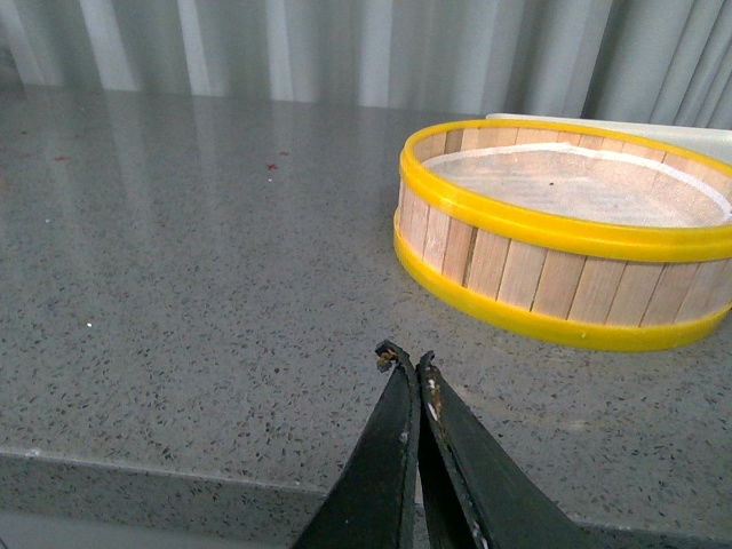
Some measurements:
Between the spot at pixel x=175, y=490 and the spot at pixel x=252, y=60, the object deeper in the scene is the spot at pixel x=252, y=60.
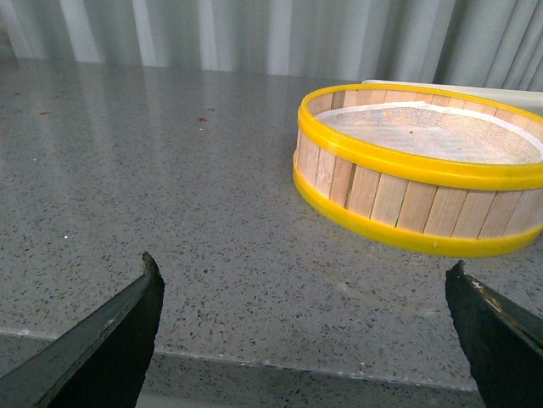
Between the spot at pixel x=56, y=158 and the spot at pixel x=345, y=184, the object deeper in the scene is the spot at pixel x=56, y=158.
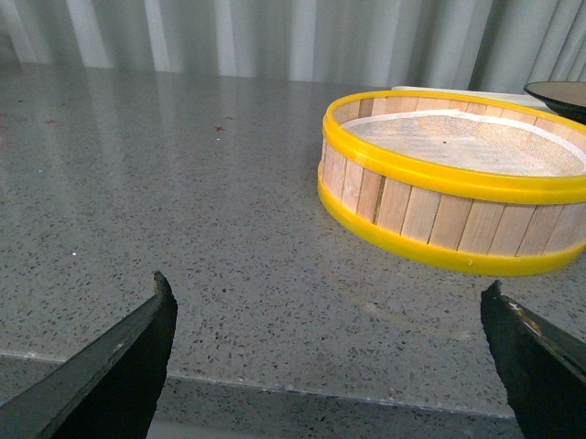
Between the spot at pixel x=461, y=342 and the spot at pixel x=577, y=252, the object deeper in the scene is the spot at pixel x=577, y=252.
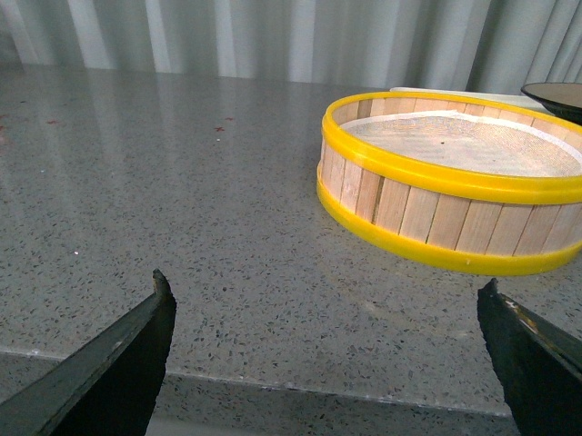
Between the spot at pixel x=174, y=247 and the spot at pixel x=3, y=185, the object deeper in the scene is the spot at pixel x=3, y=185.
